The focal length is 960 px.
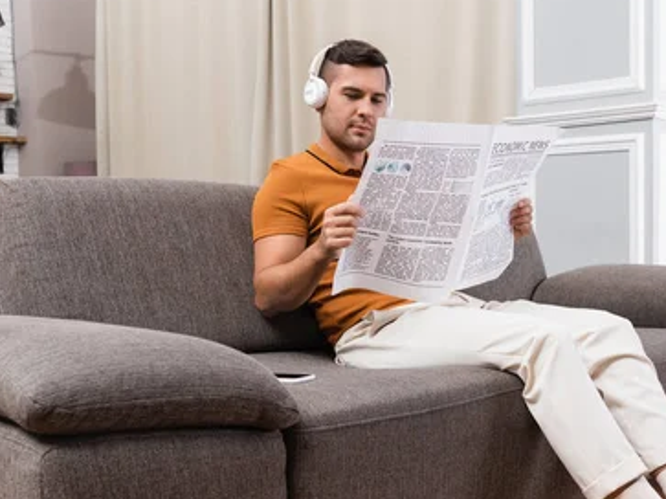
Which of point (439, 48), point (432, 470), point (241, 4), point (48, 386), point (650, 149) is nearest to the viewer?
point (48, 386)

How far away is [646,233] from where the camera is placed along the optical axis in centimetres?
308

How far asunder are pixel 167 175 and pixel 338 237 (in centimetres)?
412

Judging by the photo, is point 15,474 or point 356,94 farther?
point 356,94

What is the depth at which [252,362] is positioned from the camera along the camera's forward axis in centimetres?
127

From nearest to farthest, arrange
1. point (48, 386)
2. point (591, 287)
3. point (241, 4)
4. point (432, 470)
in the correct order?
point (48, 386) < point (432, 470) < point (591, 287) < point (241, 4)

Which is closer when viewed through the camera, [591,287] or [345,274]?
[345,274]

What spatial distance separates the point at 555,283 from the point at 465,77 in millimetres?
1581

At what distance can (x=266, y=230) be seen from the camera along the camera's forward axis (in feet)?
6.00

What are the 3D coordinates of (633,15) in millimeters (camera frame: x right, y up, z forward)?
(965, 752, 3038)

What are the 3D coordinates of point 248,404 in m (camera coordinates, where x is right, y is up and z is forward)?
(-0.11, -0.20, 1.21)

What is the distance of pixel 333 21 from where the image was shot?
442cm

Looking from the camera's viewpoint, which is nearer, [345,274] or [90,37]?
[345,274]

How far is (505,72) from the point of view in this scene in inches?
139

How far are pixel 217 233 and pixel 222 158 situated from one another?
10.7ft

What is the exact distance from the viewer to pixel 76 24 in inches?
248

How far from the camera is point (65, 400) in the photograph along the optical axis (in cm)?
108

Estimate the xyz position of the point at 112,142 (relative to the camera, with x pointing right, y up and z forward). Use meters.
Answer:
(-1.33, 0.65, 5.98)

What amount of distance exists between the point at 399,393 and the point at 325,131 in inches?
26.4

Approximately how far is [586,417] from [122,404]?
2.39 ft

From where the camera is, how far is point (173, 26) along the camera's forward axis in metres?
5.51

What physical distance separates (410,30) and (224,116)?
147 cm

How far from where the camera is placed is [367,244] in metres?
1.69
